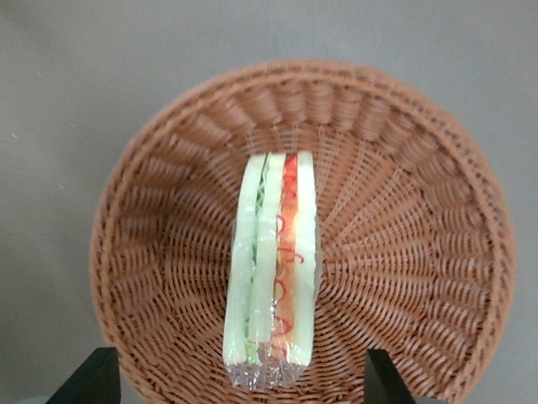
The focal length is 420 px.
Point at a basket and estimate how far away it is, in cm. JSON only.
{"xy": [402, 249], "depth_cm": 31.9}
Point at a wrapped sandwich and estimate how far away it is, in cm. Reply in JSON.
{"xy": [273, 269], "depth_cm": 23.8}
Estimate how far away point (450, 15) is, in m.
0.311
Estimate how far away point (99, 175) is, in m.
0.334
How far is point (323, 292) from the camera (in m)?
0.328
